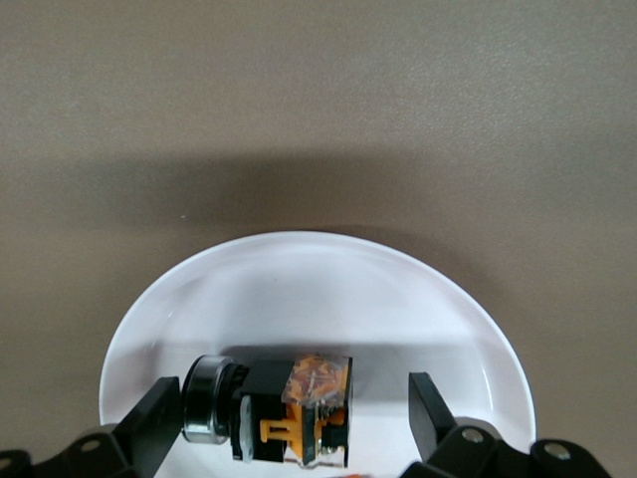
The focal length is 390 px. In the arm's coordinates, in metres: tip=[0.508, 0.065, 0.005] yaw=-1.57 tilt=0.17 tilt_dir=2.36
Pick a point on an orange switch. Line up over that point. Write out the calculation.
Orange switch: pixel (289, 408)
Spot straight below the gripper: (295, 380)
Gap right in the image ~ 0.002 m
Gap up in the image ~ 0.002 m
Image right, in the arm's axes = (cos(yaw), sin(yaw)) = (cos(-1.57), sin(-1.57)) = (0.001, -1.000)
Image up, in the arm's axes = (-sin(yaw), cos(yaw)) = (1.000, 0.001)
Move = gap right * image right + gap up * image up = 0.002 * (0.001, -1.000) + 0.002 * (1.000, 0.001) = (0.002, -0.002) m
New position = tip + move = (0.508, 0.065) + (0.002, -0.002) = (0.510, 0.063) m
Length of the move = sqrt(0.002**2 + (-0.002)**2) = 0.003 m
Lined up to begin with (within 0.02 m)? 0.003 < 0.02, so yes
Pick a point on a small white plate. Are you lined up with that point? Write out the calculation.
Small white plate: pixel (299, 290)
Spot straight below the gripper: (295, 380)
Gap right in the image ~ 0.001 m
Gap up in the image ~ 0.038 m
Image right, in the arm's axes = (cos(yaw), sin(yaw)) = (cos(-1.57), sin(-1.57)) = (0.001, -1.000)
Image up, in the arm's axes = (-sin(yaw), cos(yaw)) = (1.000, 0.001)
Move = gap right * image right + gap up * image up = 0.001 * (0.001, -1.000) + 0.038 * (1.000, 0.001) = (0.038, -0.001) m
New position = tip + move = (0.508, 0.065) + (0.038, -0.001) = (0.546, 0.064) m
Length of the move = sqrt(0.038**2 + (-0.001)**2) = 0.038 m
Lined up (within 0.02 m)? 0.038 >= 0.02, so no
